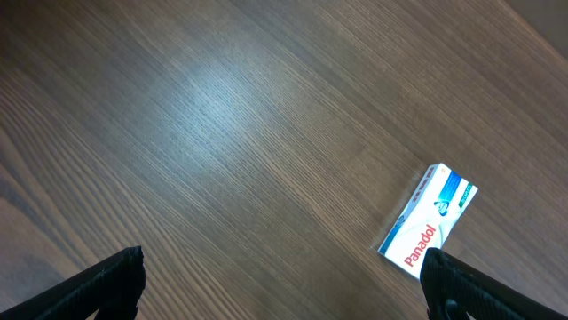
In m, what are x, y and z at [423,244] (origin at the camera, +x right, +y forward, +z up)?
(0.146, 0.300, -0.088)

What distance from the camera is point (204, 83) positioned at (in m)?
0.34

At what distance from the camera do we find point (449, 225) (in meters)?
0.30

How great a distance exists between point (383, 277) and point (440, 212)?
0.10 meters

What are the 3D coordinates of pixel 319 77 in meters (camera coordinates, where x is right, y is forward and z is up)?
(0.042, 0.347, 0.099)

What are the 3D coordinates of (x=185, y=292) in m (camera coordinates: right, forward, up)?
(-0.104, 0.301, -0.139)

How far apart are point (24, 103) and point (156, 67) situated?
0.485ft

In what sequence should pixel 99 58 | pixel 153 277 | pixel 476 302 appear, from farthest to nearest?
pixel 99 58 > pixel 153 277 > pixel 476 302

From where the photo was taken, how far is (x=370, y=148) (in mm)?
339

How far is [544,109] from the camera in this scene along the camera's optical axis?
365mm

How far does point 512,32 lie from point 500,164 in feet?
0.59

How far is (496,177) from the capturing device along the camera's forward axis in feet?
1.14

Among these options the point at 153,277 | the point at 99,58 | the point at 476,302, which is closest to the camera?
the point at 476,302

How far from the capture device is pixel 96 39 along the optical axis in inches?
13.08

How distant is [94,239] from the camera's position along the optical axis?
30.1cm

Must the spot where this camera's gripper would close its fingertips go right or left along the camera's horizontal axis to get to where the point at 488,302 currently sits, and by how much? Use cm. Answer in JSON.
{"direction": "right", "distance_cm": 4.7}

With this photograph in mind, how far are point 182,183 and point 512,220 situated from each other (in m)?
0.39

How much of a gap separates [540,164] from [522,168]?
0.03m

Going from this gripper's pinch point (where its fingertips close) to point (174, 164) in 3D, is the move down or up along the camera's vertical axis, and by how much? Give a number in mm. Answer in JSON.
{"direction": "up", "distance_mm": 30}

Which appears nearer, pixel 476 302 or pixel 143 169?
pixel 476 302

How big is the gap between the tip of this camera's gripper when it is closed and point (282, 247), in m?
0.23

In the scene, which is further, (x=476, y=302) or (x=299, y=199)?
(x=299, y=199)

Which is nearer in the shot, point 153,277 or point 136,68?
point 153,277

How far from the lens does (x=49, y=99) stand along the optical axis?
0.32 m

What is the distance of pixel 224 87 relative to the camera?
0.34 meters

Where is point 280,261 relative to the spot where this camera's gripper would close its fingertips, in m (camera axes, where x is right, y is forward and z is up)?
(-0.003, 0.217, -0.076)

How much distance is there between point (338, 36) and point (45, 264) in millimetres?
413
